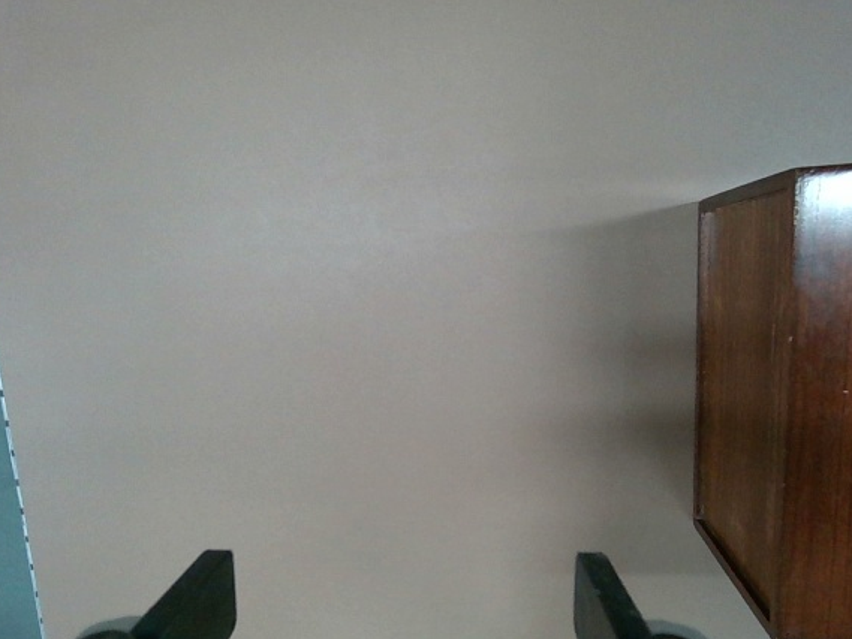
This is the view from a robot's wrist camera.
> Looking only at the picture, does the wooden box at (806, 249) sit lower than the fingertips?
no
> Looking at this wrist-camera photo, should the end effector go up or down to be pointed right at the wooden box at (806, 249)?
up
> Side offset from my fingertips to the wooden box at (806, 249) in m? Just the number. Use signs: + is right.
0.253
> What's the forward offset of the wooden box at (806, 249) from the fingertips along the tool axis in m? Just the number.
0.231
